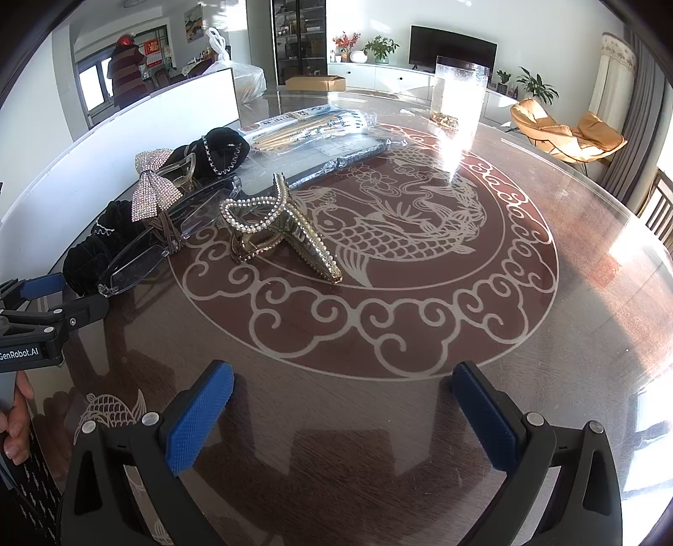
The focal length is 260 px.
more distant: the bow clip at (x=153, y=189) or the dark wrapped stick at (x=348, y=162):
the dark wrapped stick
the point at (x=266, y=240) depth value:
0.15 m
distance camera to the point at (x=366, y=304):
0.14 m
